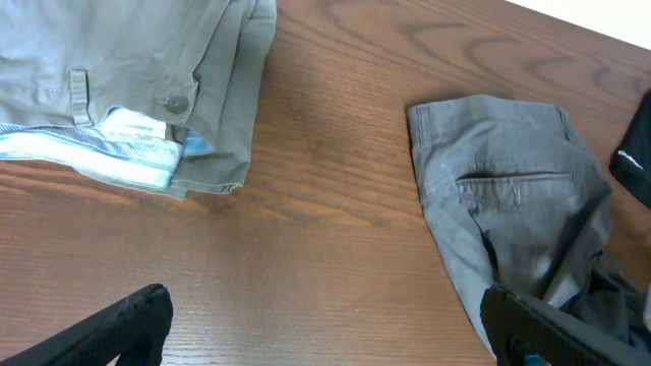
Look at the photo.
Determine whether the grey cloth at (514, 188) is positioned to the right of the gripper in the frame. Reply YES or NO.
YES.
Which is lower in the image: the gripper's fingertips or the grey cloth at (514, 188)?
The gripper's fingertips.
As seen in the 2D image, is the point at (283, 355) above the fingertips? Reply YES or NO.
NO.
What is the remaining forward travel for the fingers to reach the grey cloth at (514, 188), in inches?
About 10.2 in.
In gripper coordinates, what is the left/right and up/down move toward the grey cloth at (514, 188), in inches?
8.2 in to the right, 3.8 in down.
